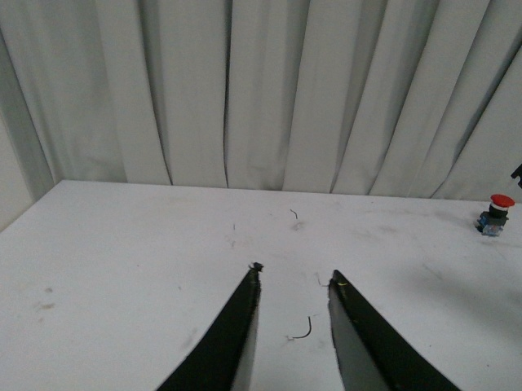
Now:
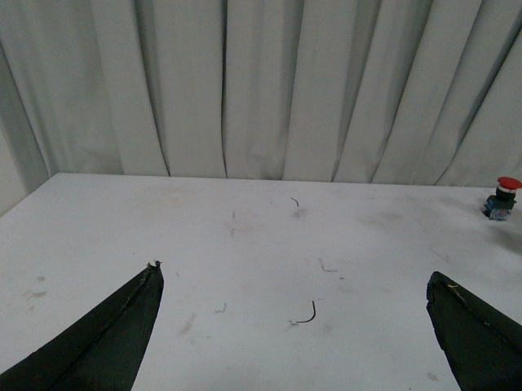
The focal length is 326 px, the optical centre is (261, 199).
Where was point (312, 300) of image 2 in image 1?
[308, 316]
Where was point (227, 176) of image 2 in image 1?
[228, 186]
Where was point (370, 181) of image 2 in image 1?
[368, 193]
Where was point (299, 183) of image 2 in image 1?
[299, 194]
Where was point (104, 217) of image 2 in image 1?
[109, 227]
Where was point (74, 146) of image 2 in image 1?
[79, 154]
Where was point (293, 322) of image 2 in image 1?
[289, 338]
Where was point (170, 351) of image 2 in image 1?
[173, 365]
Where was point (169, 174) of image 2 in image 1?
[171, 183]
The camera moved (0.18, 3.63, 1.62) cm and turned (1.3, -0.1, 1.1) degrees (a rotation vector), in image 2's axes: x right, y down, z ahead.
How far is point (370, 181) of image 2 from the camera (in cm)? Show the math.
In image 1: (368, 193)
Lens distortion: small
Corrected for the turn = (368, 193) rotated by (-1.3, 0.1, -1.1) degrees = (369, 198)
Disparity in y = 198 − 181 = 17 px
Pixels from centre = 198 − 199 = -1 px
Depth = (focal length × move down − pixels from centre × move ahead) ÷ disparity = (326 × 3.63 − (-1) × 1.62) ÷ 17 = (1183.38 − (-1.62)) ÷ 17 = 1185 ÷ 17 = 69.7 cm
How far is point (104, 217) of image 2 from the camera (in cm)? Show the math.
In image 1: (109, 227)
Lens distortion: small
Corrected for the turn = (109, 227) rotated by (-1.3, 0.1, -1.1) degrees = (110, 237)
Disparity in y = 237 − 217 = 20 px
Pixels from centre = 237 − 199 = 38 px
Depth = (focal length × move down − pixels from centre × move ahead) ÷ disparity = (326 × 3.63 − 38 × 1.62) ÷ 20 = (1183.38 − 61.56) ÷ 20 = 1121.82 ÷ 20 = 56.1 cm
